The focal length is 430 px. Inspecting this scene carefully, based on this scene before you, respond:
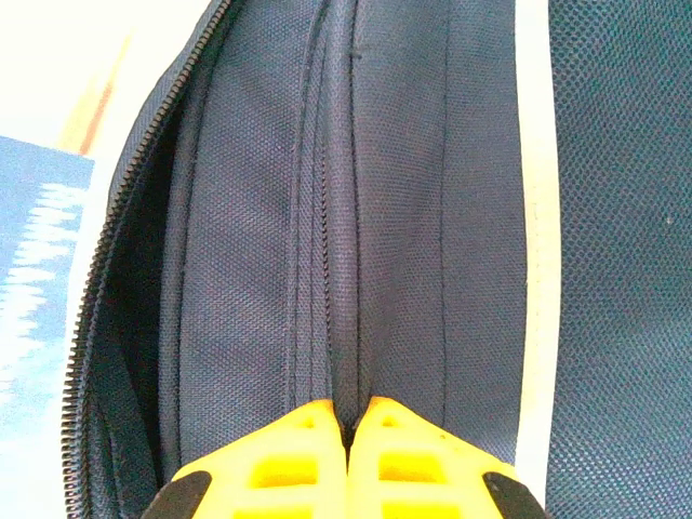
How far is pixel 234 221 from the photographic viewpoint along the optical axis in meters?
0.110

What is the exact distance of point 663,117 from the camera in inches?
4.61

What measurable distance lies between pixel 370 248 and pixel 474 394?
0.055m

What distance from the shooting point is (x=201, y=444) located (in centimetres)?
10.8

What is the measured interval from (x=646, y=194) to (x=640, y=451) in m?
0.071

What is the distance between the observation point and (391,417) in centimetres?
8.1

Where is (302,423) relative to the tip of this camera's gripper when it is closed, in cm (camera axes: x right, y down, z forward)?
(-0.9, -0.5, -1.3)

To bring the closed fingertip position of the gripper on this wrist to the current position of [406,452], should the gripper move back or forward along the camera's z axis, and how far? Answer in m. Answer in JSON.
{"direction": "back", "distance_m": 0.023}

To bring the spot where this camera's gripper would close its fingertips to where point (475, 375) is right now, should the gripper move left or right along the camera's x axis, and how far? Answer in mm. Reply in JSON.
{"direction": "right", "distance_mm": 35}

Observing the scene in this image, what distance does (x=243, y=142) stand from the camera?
11.2cm

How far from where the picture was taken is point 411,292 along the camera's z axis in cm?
10.8

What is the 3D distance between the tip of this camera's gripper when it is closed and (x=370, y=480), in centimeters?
3.3

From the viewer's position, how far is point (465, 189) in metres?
0.115

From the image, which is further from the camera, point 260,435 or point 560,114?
point 560,114

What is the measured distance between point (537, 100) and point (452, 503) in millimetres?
104

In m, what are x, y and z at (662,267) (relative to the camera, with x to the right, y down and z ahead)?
(0.089, 0.001, 0.118)

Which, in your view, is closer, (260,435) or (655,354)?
(260,435)

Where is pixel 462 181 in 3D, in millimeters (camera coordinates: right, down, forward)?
(31, -22, 115)

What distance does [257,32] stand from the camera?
114 mm

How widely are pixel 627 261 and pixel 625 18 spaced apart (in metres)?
0.067

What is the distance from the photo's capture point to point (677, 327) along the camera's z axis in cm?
11.9

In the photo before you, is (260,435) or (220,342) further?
(220,342)

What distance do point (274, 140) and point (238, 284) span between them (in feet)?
0.126

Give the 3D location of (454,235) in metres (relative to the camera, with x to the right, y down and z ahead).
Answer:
(0.029, -0.008, 0.114)

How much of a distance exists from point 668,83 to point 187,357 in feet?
0.493
